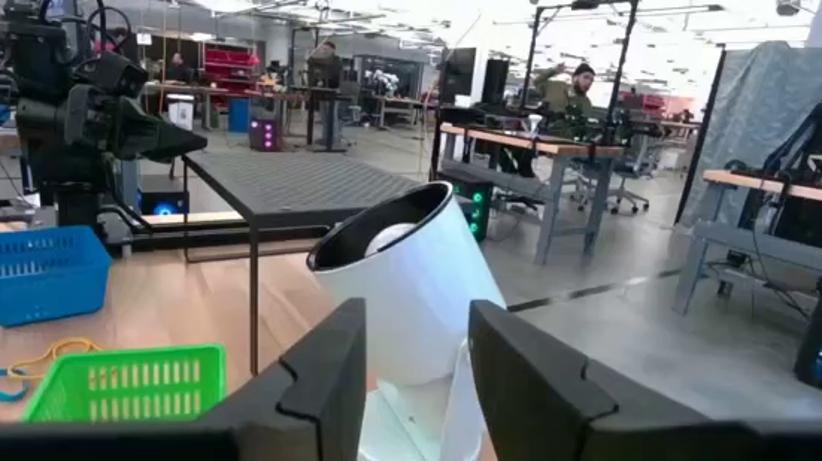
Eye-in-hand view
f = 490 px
**Question:** To get my fingers lined up with the green basket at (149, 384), which way and how far do I move sideways?
**Answer:** 180 mm left

**Question:** How far to go forward till I'm level with the green basket?
**Answer:** 199 mm

**Question:** Point the gripper at the green basket: going by the camera picture, up or down?
**Answer:** down

